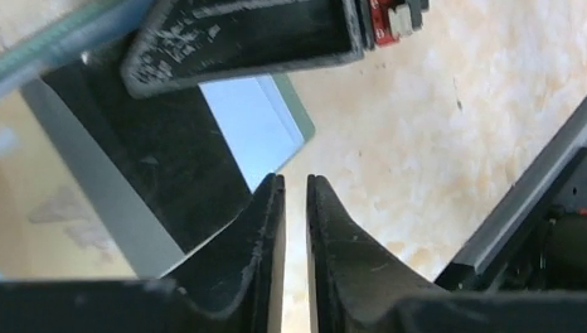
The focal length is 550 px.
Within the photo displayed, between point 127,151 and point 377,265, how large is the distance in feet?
0.462

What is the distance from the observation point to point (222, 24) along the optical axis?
173 millimetres

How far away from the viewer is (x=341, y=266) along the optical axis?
82 mm

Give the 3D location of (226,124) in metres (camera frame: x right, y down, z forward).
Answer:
(-0.029, -0.018, 0.232)

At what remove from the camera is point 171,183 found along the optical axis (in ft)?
0.717

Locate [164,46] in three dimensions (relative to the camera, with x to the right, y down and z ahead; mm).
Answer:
(-42, -39, 175)

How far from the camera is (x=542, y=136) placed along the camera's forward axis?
0.418 meters

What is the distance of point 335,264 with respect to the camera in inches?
3.27

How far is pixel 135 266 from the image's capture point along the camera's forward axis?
0.217m

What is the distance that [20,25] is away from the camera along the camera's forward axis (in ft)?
0.591

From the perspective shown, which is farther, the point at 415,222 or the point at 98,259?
the point at 415,222

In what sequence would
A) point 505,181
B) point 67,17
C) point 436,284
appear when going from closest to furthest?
point 436,284 → point 67,17 → point 505,181

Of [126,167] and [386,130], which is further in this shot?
[386,130]

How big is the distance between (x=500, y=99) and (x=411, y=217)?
0.118m

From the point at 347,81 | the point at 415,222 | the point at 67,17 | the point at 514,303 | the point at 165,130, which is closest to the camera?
the point at 514,303

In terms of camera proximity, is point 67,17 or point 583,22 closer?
point 67,17

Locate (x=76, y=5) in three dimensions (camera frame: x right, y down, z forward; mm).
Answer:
(-78, -57, 190)

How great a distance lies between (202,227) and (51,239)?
6.0cm

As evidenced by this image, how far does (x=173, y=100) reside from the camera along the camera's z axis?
213mm

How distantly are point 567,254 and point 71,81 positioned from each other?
0.347 meters

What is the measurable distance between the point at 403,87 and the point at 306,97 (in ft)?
0.241

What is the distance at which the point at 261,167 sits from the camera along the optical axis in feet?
0.818

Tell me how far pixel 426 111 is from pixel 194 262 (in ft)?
0.850
